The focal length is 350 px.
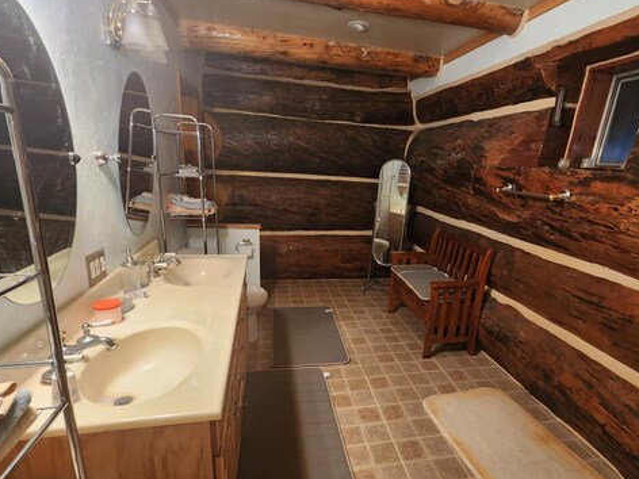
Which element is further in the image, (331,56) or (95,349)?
(331,56)

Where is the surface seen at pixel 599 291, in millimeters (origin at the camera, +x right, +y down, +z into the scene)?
(1415, 265, 1653)

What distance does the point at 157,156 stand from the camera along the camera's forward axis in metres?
2.29

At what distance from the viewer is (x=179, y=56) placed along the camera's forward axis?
3.06m

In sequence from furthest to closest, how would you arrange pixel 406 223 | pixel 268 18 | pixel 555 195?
pixel 406 223, pixel 268 18, pixel 555 195

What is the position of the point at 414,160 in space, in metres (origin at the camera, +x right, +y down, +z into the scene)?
(1.03, -0.82, 3.75)

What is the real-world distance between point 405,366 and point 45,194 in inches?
86.2

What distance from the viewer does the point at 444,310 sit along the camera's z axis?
250 cm

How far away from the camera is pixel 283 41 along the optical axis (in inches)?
129

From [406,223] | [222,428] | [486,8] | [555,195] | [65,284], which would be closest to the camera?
[222,428]

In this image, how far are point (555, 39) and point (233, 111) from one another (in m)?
2.81

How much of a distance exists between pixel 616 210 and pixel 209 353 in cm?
183

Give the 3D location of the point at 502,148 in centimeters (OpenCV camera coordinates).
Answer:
(127, -62, 238)

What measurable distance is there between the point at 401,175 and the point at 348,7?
188 centimetres

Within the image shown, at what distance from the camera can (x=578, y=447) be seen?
1698 mm

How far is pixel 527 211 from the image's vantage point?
211 cm

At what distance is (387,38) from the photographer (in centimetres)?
310

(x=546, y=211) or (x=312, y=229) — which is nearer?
(x=546, y=211)

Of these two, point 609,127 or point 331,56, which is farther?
point 331,56

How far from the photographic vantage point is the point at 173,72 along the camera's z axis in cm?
278

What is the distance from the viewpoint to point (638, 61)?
5.78ft

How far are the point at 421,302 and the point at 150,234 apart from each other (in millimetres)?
1954

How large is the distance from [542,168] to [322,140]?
2.33 meters
